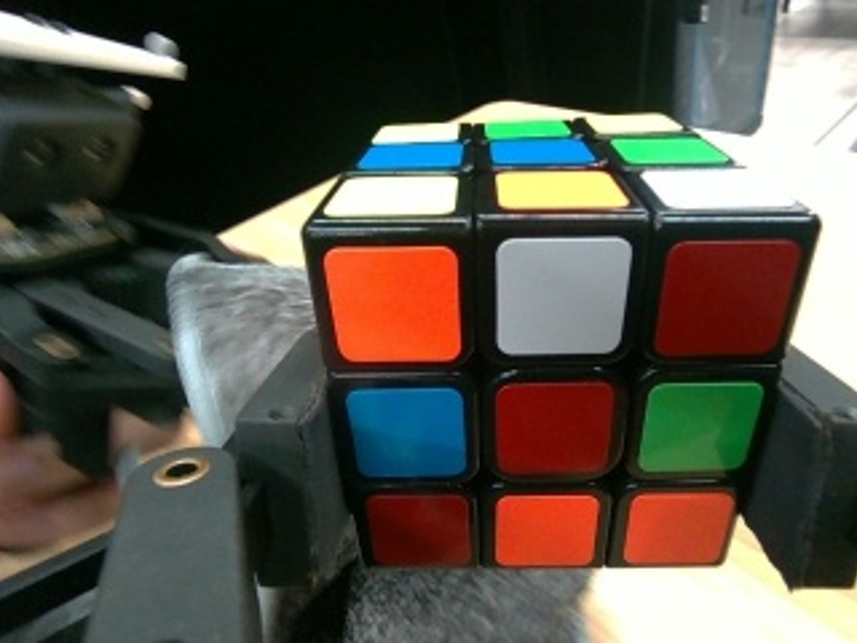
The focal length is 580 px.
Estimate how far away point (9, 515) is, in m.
0.175
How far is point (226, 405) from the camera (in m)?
0.132
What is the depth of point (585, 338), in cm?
7.5
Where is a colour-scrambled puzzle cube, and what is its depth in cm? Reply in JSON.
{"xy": [561, 261], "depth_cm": 7.0}
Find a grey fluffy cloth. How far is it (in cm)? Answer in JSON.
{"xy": [239, 312], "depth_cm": 14.3}
